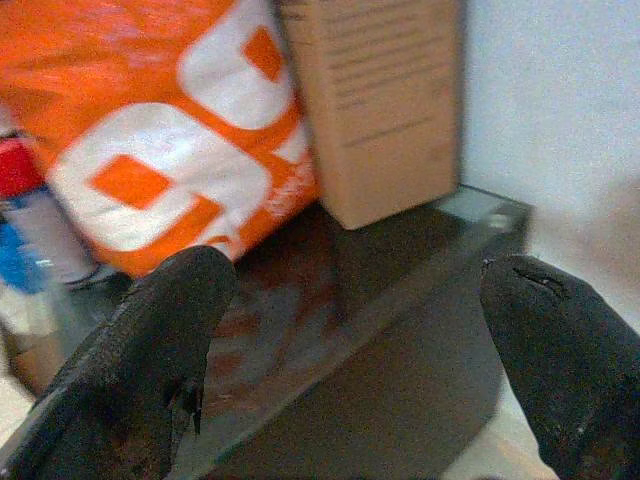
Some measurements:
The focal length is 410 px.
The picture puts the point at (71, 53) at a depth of 36 cm.
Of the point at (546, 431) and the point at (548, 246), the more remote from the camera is the point at (548, 246).
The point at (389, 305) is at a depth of 44 cm.
